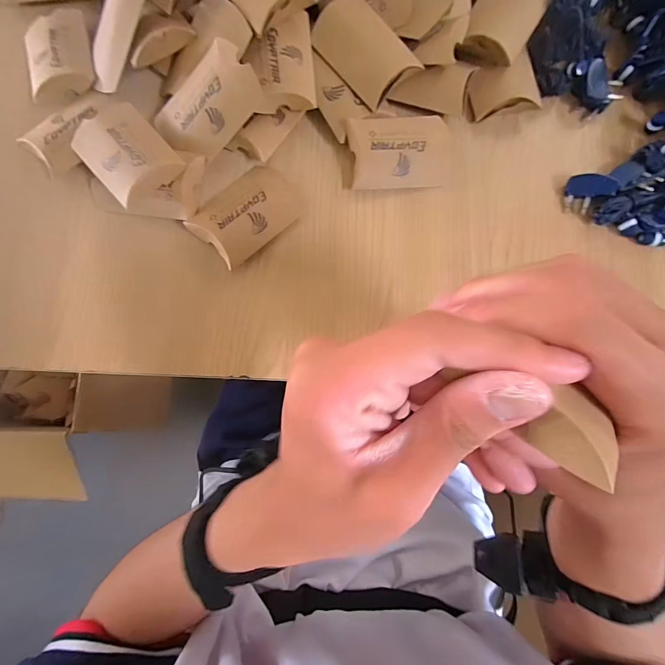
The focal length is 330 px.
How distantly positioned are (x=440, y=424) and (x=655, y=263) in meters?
0.30

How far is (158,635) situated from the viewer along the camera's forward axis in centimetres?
23.6

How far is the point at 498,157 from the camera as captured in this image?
293 mm

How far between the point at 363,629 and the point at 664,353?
11.20 inches

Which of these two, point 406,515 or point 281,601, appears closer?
point 406,515

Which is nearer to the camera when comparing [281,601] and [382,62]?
[382,62]

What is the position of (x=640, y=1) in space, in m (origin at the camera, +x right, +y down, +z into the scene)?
(0.273, -0.294, 0.294)

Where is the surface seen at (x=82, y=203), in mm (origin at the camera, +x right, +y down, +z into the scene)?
(-207, -107, 274)

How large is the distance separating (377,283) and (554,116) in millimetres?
225

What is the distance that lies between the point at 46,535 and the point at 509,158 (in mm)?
1759

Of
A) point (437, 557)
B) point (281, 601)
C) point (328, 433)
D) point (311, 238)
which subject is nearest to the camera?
point (328, 433)

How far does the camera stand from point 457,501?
399 mm

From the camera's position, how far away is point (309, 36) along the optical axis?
27.4 cm

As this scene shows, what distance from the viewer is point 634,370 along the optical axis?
98 millimetres

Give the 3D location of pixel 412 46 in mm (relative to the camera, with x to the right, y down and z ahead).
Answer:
(66, -237, 275)

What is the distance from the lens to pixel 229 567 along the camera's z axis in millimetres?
180

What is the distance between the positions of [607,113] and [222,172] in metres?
0.34

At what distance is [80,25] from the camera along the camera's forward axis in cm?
29.1

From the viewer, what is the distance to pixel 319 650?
22.3 cm

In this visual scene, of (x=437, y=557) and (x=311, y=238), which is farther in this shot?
(x=437, y=557)

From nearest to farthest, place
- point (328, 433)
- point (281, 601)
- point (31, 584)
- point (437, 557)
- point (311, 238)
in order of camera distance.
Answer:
point (328, 433)
point (311, 238)
point (281, 601)
point (437, 557)
point (31, 584)

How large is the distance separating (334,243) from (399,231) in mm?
55

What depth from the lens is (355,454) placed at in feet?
0.37
